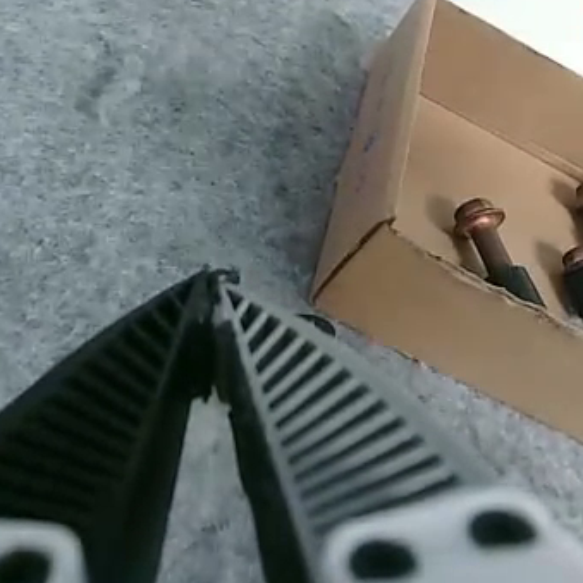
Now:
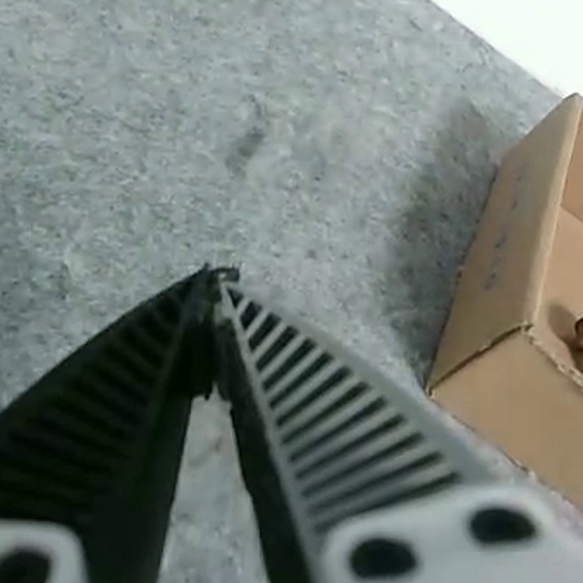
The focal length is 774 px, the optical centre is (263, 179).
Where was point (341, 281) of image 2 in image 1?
[211, 209]
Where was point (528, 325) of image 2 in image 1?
[391, 219]
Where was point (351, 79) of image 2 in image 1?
[207, 5]
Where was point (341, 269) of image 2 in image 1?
[209, 196]
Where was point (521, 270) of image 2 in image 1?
[382, 167]
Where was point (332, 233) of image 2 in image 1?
[198, 162]
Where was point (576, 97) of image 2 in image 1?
out of view
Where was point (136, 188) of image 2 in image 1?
out of view
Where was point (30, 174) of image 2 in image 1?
out of view
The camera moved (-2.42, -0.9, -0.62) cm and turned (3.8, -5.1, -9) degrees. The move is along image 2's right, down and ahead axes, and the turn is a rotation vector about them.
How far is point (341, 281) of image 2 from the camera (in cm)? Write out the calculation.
Same point in image 1: (211, 209)
Lens distortion: small
Corrected for the turn = (211, 209) rotated by (-3.8, 5.1, 9) degrees = (272, 257)
Shift in x = 272 - 341 = -69 px
Pixels from centre = 272 - 263 = 9 px
Depth = (focal length · move right - pixels from centre · move ahead) / shift = (774 · (-2.42) - 9 · (-0.62)) / (-69) = (-1873.08 - (-5.58)) / (-69) = -1867.5 / (-69) = 27.1 cm
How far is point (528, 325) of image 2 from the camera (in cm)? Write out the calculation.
Same point in image 1: (391, 219)
Lens distortion: small
Corrected for the turn = (391, 219) rotated by (-3.8, 5.1, 9) degrees = (452, 297)
Shift in x = 452 - 528 = -76 px
Pixels from centre = 452 - 263 = 189 px
Depth = (focal length · move right - pixels from centre · move ahead) / shift = (774 · (-2.42) - 189 · (-0.62)) / (-76) = (-1873.08 - (-117.18)) / (-76) = -1755.9 / (-76) = 23.1 cm
